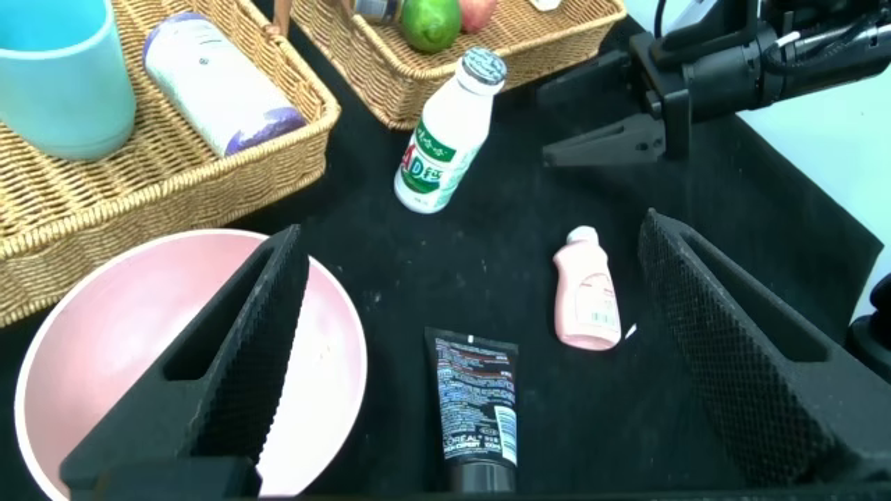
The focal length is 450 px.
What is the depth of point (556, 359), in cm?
35.9
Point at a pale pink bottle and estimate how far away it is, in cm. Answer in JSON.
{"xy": [585, 291], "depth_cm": 37.1}
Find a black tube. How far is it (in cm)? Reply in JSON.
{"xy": [472, 404], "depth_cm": 29.1}
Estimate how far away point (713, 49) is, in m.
0.29
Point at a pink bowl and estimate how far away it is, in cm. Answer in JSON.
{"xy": [327, 363], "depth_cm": 27.2}
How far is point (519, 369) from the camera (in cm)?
34.4
